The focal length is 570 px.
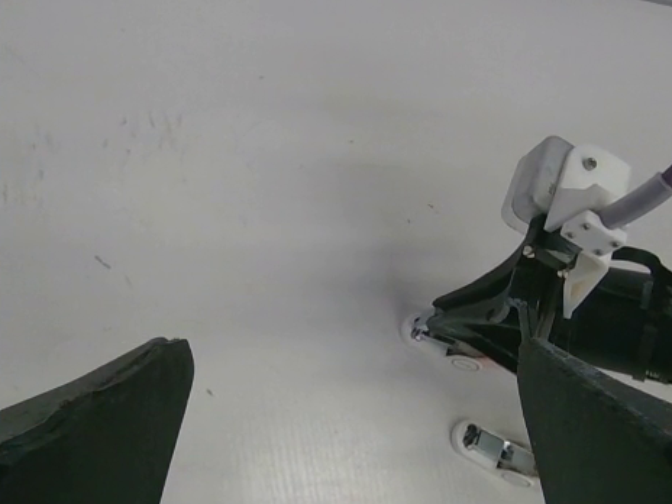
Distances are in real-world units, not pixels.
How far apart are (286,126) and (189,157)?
0.275 feet

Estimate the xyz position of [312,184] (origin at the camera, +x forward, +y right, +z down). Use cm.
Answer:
(45.1, -1.9, -5.3)

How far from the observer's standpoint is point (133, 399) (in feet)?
0.374

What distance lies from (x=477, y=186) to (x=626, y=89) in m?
0.260

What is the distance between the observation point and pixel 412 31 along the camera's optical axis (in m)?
0.548

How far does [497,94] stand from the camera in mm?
555

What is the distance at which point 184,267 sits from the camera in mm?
394

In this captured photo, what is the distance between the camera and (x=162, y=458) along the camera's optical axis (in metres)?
0.129

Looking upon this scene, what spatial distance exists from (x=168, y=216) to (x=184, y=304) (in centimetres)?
6.5

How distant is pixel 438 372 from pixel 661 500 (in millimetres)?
357

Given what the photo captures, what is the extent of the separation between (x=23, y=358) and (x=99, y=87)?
202 millimetres

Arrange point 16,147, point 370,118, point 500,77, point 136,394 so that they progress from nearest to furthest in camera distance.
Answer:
point 136,394 < point 16,147 < point 370,118 < point 500,77

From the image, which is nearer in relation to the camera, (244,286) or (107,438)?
(107,438)

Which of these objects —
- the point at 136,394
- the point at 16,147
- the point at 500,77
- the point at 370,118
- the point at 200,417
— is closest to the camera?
the point at 136,394

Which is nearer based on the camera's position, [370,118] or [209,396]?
[209,396]

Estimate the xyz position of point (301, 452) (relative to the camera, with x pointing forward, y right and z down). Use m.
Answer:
(0.373, -0.023, 0.134)

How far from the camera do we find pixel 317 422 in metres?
0.384

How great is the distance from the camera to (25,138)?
0.392m

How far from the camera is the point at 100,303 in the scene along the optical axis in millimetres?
368

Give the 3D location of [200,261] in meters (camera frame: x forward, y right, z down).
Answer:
(0.399, -0.094, 0.007)

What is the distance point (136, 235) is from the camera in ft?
1.286

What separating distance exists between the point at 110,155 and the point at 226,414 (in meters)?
0.199

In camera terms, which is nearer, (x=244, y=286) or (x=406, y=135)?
(x=244, y=286)
